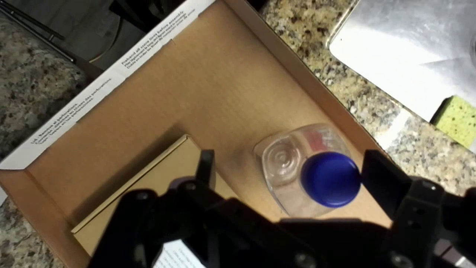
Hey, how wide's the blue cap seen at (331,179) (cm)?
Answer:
3.1 cm
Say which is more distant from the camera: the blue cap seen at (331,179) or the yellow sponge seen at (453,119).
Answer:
the yellow sponge
